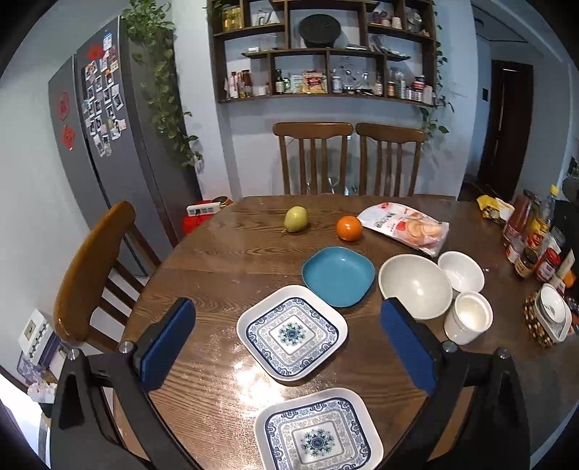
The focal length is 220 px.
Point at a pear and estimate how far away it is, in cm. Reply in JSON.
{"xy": [296, 217], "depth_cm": 52.1}
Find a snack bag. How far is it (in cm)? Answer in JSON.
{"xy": [401, 222], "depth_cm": 48.4}
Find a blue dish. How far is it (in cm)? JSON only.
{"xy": [338, 274], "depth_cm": 42.7}
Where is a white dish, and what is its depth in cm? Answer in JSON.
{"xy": [290, 332], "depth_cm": 33.5}
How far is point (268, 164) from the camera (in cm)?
147.8
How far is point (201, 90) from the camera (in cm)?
101.4
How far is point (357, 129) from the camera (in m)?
1.090
